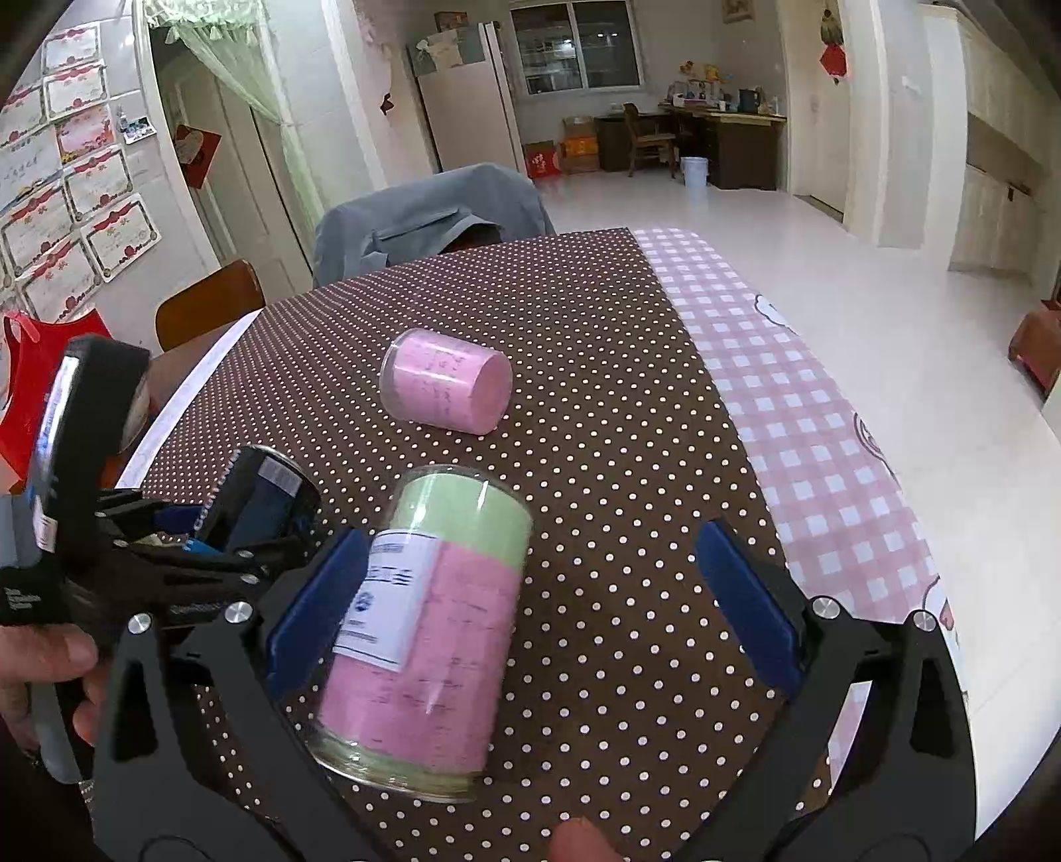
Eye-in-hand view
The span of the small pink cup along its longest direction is 8.6 cm.
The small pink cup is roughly 5.7 cm across.
